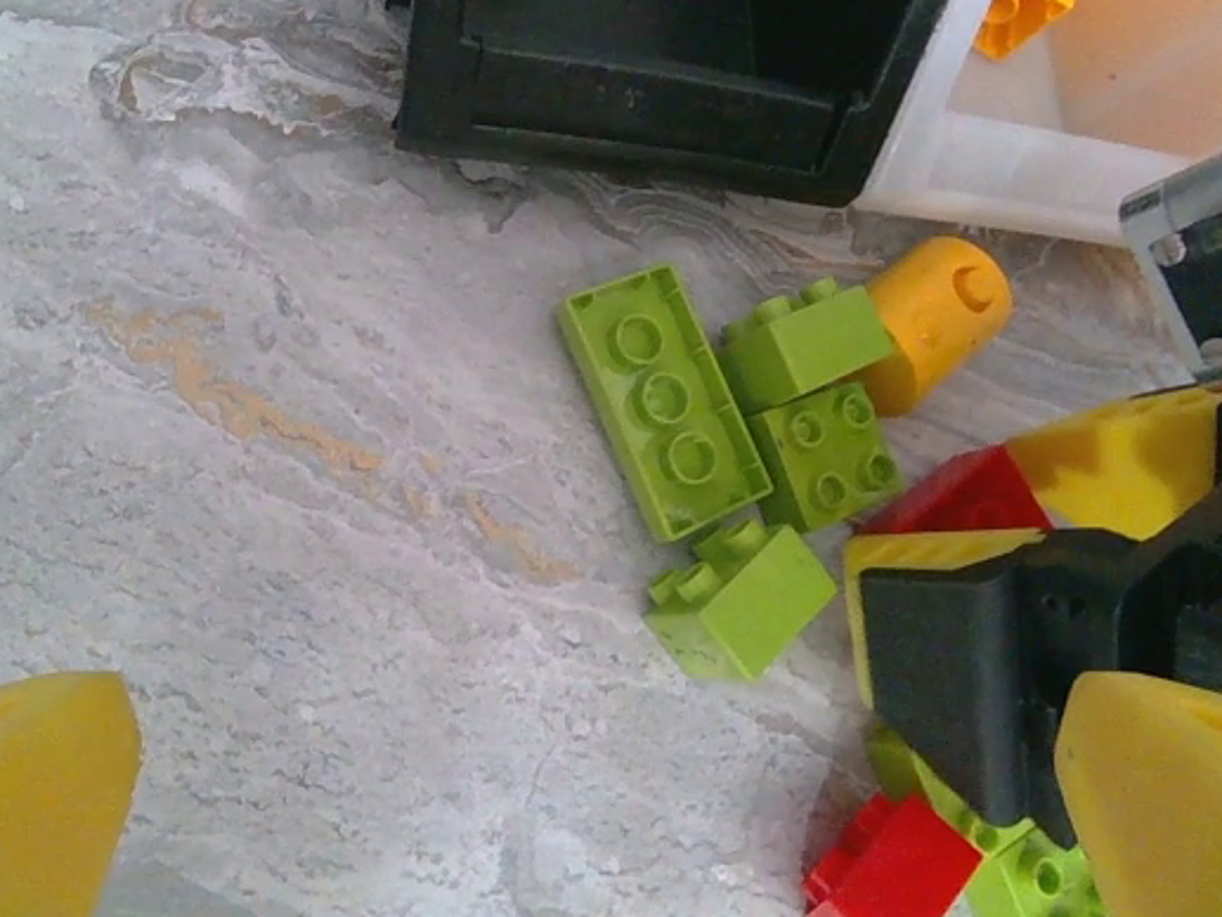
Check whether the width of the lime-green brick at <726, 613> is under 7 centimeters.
Yes.
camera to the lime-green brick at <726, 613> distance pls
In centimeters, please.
20.0 centimeters.
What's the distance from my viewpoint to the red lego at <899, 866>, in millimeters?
201 millimeters.
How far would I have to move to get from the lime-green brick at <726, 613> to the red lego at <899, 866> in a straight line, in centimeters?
6.8 centimeters.
